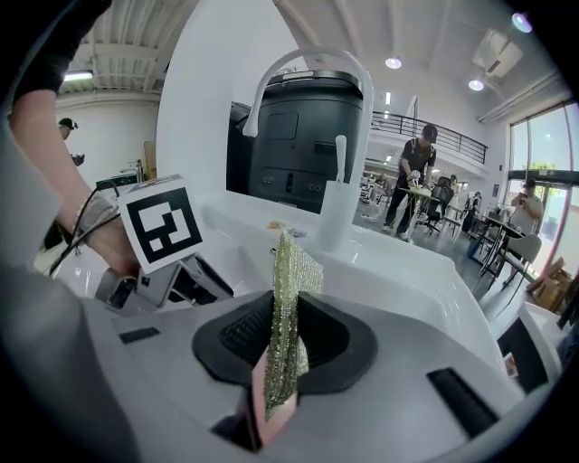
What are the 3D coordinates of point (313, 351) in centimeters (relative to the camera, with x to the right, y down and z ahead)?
(1.8, 9.3, 7.8)

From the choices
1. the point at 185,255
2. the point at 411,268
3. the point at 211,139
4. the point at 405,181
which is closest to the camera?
the point at 185,255

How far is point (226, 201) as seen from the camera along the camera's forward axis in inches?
16.88

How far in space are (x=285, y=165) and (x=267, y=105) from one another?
334mm

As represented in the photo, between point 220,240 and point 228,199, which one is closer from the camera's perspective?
point 220,240

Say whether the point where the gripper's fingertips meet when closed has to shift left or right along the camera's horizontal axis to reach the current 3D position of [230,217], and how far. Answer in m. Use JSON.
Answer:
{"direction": "left", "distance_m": 0.139}

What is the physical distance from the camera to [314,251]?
223 millimetres

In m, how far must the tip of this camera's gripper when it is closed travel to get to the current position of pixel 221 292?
0.094

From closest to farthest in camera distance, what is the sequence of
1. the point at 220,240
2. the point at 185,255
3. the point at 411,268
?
the point at 185,255, the point at 411,268, the point at 220,240

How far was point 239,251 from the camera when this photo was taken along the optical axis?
0.316 m

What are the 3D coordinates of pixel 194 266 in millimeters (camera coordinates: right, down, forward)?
(-94, 41, 117)

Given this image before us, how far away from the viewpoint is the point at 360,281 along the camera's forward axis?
18.7cm

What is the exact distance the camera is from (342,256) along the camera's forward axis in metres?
0.212

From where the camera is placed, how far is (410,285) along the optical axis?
0.150 metres

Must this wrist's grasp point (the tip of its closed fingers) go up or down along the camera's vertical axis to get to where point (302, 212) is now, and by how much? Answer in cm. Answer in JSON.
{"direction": "up", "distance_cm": 8.3}

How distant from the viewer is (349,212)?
194mm

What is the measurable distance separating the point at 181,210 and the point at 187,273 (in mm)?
66

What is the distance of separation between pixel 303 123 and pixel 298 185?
0.271 m

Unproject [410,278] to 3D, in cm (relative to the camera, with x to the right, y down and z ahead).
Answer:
(18.8, 8.3, 16.1)

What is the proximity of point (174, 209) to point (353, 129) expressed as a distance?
622 millimetres

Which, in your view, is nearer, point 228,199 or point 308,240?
point 308,240

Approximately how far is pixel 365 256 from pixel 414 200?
2025 millimetres

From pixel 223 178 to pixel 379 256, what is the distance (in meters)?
0.596

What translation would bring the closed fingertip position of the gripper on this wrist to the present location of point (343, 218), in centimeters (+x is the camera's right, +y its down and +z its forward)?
(9.0, -6.4, 9.1)

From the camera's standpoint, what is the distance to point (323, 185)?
54.5cm

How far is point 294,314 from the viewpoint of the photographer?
3.67 inches

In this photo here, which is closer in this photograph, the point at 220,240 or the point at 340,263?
the point at 340,263
